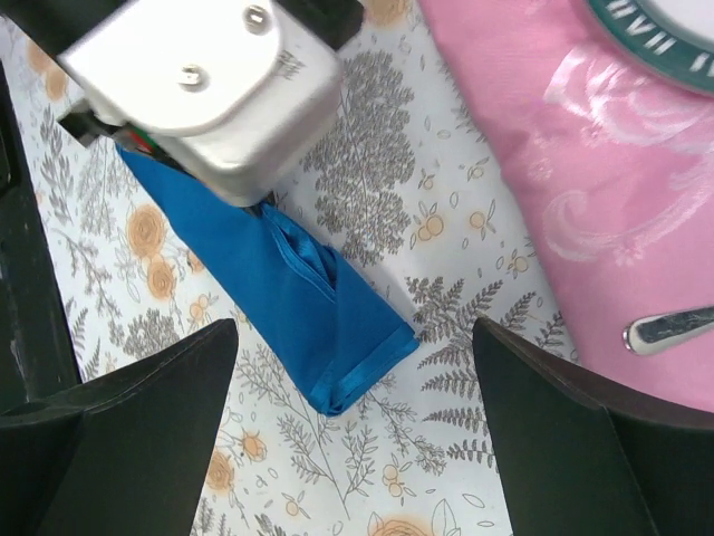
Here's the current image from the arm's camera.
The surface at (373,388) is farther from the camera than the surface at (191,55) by 0.174 m.
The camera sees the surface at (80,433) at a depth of 0.066 m.
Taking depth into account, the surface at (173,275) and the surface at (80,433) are 0.282 m apart.
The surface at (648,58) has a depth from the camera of 0.194 m.
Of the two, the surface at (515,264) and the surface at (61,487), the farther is the surface at (515,264).
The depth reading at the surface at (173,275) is 0.330 m.
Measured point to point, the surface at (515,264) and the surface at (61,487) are 0.219 m apart.
